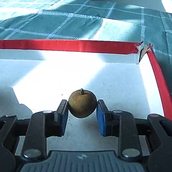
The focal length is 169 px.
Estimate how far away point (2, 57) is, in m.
0.27
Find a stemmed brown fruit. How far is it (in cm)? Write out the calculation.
Pixel: (82, 103)
Endpoints: (78, 90), (87, 117)
Span in pixels = √((87 − 78)² + (117 − 90)²) = 28 px
Real span ≈ 2.4 cm
Depth = focal length × real span ÷ span in pixels = 169 × 2.4 ÷ 28 = 14.5 cm
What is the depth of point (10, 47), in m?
0.26
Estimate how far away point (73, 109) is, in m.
0.14
